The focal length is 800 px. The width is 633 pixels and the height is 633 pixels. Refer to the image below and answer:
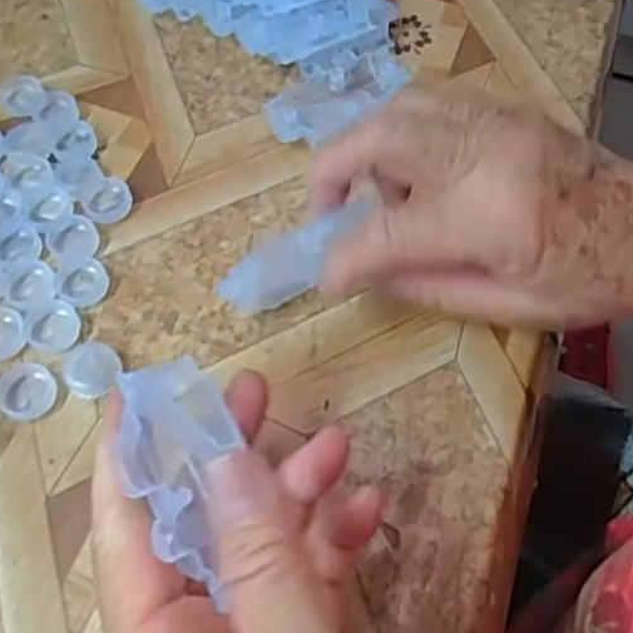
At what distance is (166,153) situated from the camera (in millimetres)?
373

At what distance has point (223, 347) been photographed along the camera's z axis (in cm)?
32.8

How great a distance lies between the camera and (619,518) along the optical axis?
403 millimetres

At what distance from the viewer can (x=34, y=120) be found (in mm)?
378

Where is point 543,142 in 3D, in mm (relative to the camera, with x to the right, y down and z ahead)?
(80, -61, 269)

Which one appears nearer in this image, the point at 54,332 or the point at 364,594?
the point at 364,594

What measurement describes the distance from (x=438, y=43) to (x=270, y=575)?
0.964ft

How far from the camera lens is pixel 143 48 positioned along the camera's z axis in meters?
0.40

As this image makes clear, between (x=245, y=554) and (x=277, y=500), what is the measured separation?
0.046 ft

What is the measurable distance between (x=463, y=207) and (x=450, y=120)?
3.3 centimetres

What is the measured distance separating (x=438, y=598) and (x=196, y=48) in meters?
0.28

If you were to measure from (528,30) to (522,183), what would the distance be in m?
0.18

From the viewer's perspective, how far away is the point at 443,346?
0.32 m

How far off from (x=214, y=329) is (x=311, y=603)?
15.5 centimetres

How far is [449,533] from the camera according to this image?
0.29 m

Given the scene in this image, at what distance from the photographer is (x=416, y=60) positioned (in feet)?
1.30

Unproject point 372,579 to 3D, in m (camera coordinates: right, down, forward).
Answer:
(0.020, 0.086, 0.289)

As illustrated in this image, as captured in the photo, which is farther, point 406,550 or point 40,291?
point 40,291

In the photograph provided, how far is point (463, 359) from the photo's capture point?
1.051 feet

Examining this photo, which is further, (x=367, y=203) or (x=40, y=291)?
(x=40, y=291)

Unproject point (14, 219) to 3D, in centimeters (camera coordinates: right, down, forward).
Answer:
(-13.0, -4.4, 35.6)
